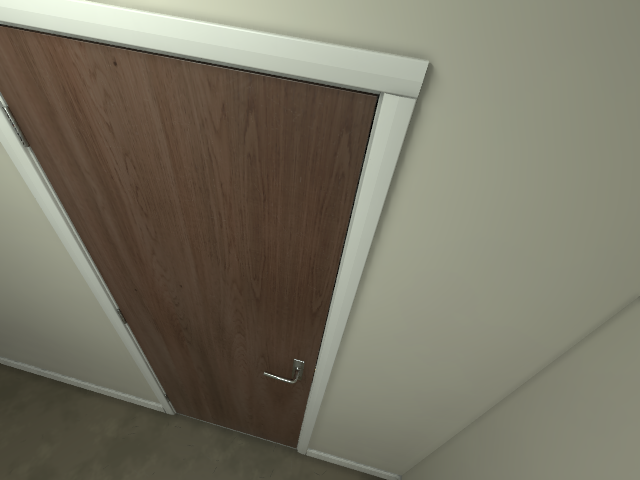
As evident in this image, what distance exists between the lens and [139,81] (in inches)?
21.19

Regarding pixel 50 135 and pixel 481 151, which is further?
pixel 50 135

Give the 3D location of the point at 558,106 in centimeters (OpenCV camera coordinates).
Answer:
(34.8, -19.5, 42.5)

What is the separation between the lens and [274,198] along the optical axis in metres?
0.638

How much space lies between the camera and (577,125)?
1.426ft

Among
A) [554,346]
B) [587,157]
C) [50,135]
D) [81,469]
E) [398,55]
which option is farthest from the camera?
[81,469]

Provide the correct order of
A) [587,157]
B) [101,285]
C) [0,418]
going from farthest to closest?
[0,418] → [101,285] → [587,157]

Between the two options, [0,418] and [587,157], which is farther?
[0,418]

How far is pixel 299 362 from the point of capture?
1.068 meters

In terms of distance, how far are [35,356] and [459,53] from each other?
2467 millimetres

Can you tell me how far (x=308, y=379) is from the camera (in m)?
1.149

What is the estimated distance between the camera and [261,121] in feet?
1.760

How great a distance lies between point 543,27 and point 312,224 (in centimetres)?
48.2

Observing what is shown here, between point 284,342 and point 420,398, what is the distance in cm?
53.3

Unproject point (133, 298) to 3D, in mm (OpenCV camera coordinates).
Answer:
(-669, 210, 1044)

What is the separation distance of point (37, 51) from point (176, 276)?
0.593 meters

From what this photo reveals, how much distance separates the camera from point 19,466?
5.103ft

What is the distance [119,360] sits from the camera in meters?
1.458

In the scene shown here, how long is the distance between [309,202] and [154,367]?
1.321 metres

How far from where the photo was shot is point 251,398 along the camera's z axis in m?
1.404

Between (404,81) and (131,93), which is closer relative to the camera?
(404,81)

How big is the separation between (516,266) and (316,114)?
512 millimetres

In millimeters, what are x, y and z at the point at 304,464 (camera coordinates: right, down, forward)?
(-91, 1317, 1708)
